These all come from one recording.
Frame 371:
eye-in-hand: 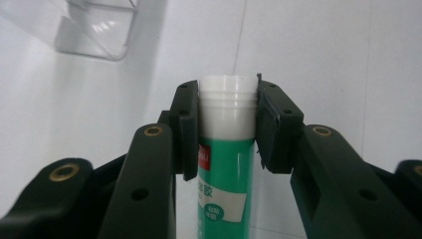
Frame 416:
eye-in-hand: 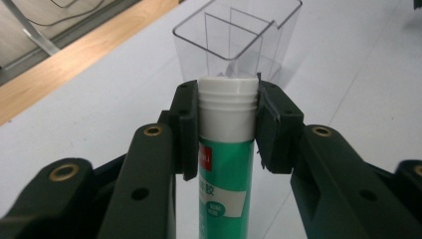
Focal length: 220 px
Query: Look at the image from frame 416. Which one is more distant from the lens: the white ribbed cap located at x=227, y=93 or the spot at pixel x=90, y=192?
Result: The white ribbed cap located at x=227, y=93.
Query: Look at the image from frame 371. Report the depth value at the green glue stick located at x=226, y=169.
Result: It's 10.1 cm away.
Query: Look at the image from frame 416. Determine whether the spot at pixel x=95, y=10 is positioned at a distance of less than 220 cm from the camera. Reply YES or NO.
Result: YES
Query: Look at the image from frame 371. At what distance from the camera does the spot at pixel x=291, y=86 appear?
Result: Looks like 15.2 cm.
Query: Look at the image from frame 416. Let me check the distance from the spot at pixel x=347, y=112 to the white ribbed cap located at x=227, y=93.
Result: I'd say 20.6 cm.
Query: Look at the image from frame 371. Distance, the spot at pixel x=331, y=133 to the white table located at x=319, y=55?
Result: About 9.8 cm apart.
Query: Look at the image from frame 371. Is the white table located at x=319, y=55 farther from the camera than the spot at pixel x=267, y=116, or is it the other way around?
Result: The more distant is the white table located at x=319, y=55.
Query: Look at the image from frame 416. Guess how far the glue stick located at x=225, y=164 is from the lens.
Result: I'd estimate 10.1 cm.
